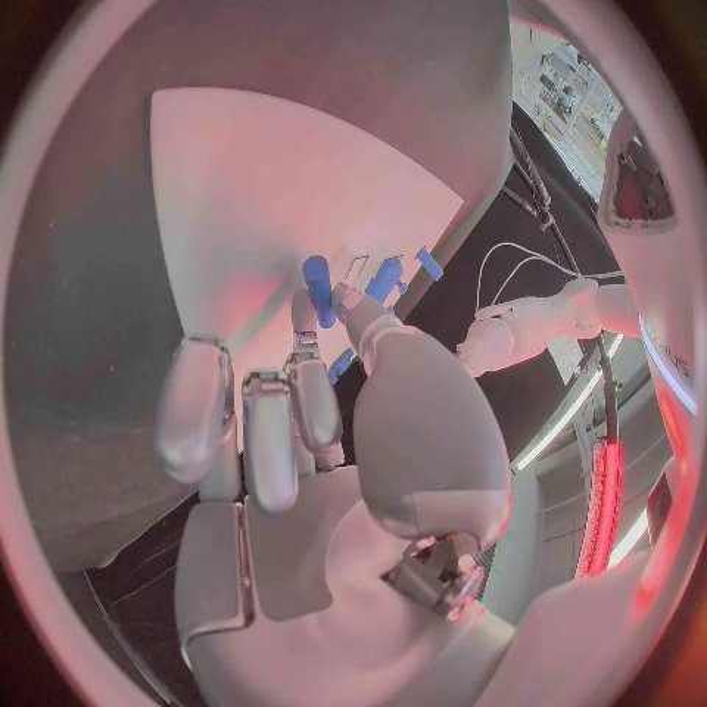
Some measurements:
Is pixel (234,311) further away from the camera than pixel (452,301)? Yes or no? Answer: no
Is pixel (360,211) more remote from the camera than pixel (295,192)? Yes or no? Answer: yes
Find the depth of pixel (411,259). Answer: 27.2 cm
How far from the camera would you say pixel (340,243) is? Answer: 13.2 cm
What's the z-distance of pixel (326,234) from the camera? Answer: 11.5 cm
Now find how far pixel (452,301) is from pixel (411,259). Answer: 55.2 cm
